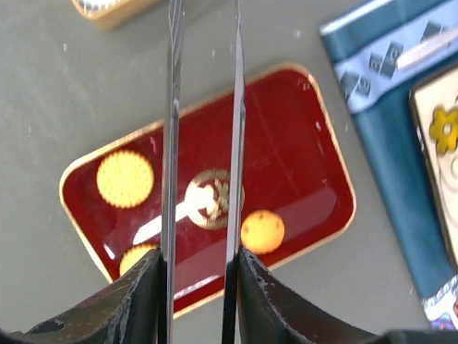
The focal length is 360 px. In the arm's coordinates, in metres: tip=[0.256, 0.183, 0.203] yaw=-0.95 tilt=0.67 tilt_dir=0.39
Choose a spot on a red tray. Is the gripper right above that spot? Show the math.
Red tray: at (295, 176)
Going straight down, the gripper lands at: (165, 184)
Gap right in the image ~ 0.125 m
Gap up in the image ~ 0.006 m
Image right, in the arm's axes = (cos(yaw), sin(yaw)) = (cos(-0.95), sin(-0.95)) = (0.582, -0.813)
Image up, in the arm's axes = (-sin(yaw), cos(yaw)) = (0.813, 0.582)
Move = gap right * image right + gap up * image up = 0.125 * (0.582, -0.813) + 0.006 * (0.813, 0.582) = (0.078, -0.098) m
New position = tip + move = (0.256, 0.183) + (0.078, -0.098) = (0.334, 0.085) m
Distance to move = sqrt(0.078**2 + (-0.098)**2) = 0.125 m
Lined up (within 0.02 m)? 0.125 >= 0.02, so no
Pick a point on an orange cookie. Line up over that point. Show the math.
Orange cookie: at (262, 227)
Going straight down, the gripper lands at: (165, 184)
Gap right in the image ~ 0.092 m
Gap up in the image ~ -0.042 m
Image right, in the arm's axes = (cos(yaw), sin(yaw)) = (cos(-0.95), sin(-0.95)) = (0.582, -0.813)
Image up, in the arm's axes = (-sin(yaw), cos(yaw)) = (0.813, 0.582)
Move = gap right * image right + gap up * image up = 0.092 * (0.582, -0.813) + (-0.042) * (0.813, 0.582) = (0.019, -0.099) m
New position = tip + move = (0.256, 0.183) + (0.019, -0.099) = (0.275, 0.084) m
Distance to move = sqrt(0.019**2 + (-0.099)**2) = 0.101 m
Lined up before moving (within 0.02 m)? 0.101 >= 0.02, so no
